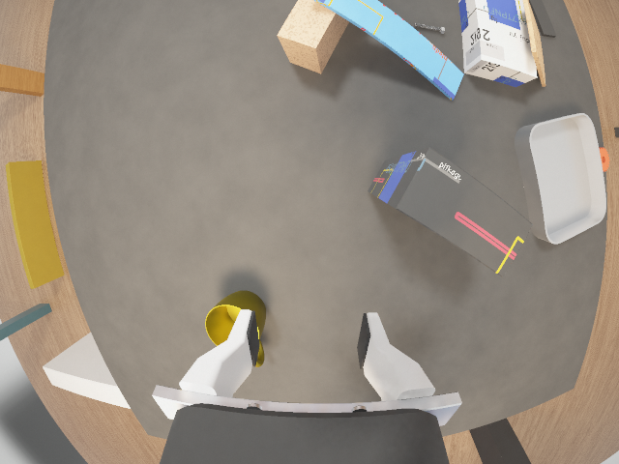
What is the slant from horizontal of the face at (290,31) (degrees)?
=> About 0°.
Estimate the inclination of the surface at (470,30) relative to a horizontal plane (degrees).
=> About 90°.
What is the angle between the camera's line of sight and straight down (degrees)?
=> About 13°.
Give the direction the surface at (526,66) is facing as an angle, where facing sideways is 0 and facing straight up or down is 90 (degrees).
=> About 90°.
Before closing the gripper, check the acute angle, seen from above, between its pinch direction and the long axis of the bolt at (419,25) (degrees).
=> About 3°.
